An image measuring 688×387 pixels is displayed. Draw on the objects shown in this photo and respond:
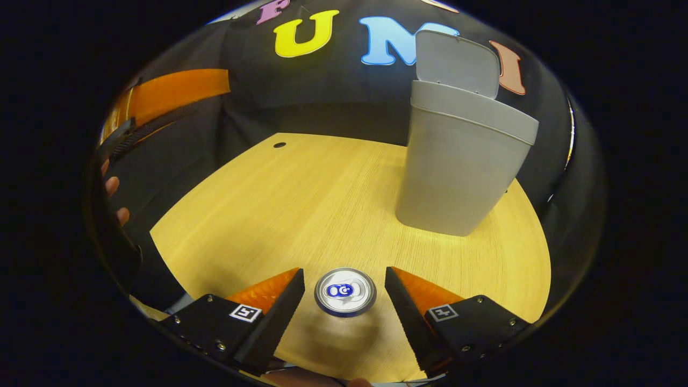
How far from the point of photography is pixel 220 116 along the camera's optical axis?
0.552 meters

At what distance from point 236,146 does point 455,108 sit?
2.922 feet

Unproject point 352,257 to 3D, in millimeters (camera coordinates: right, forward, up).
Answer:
(12, 284, -117)

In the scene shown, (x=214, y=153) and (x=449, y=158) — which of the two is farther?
(x=214, y=153)

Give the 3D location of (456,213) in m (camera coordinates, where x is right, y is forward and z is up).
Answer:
(0.203, 0.267, -0.031)

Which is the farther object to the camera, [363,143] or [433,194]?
[363,143]

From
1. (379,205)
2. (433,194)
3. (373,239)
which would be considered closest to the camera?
(433,194)

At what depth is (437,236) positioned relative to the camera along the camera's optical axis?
311 mm

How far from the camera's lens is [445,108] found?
15.1 cm

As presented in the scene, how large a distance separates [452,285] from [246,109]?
3.238 ft

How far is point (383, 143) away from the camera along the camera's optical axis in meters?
0.616

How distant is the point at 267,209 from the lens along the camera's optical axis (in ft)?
1.209

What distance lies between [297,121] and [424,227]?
0.669 meters

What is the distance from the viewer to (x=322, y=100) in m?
0.543

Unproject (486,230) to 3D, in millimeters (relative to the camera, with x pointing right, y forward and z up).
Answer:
(342, 305, -89)

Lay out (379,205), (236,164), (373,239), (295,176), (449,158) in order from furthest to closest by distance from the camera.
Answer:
(236,164), (295,176), (379,205), (373,239), (449,158)

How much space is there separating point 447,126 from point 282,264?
0.352m

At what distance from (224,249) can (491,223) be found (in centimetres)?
63.7

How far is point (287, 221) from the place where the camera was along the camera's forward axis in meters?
0.344

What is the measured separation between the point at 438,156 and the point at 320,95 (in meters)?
0.543

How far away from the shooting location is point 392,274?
133 mm

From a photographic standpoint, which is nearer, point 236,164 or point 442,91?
point 442,91

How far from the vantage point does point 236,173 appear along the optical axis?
0.487 meters
